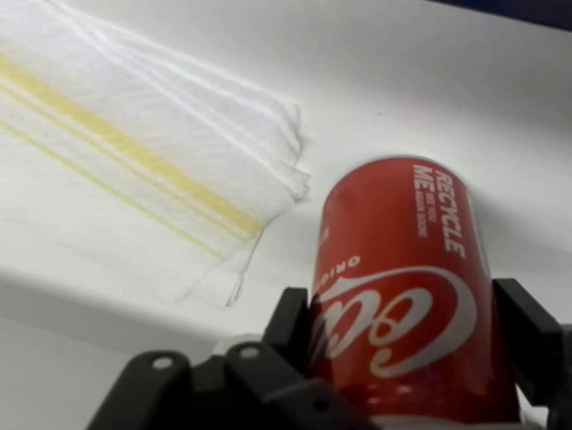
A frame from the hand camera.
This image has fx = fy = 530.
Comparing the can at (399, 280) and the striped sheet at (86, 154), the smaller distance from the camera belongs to the can.
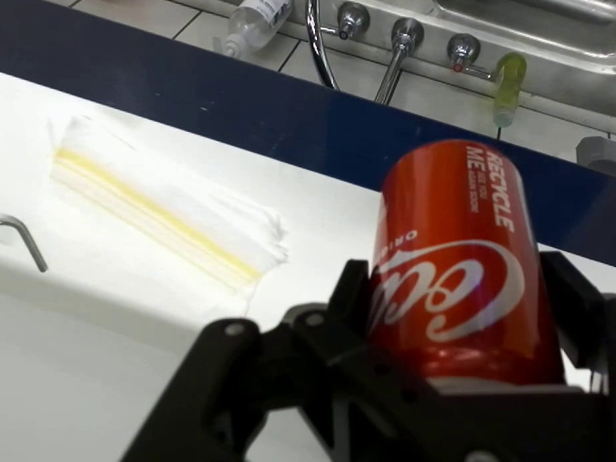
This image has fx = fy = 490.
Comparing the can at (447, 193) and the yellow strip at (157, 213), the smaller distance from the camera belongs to the can.
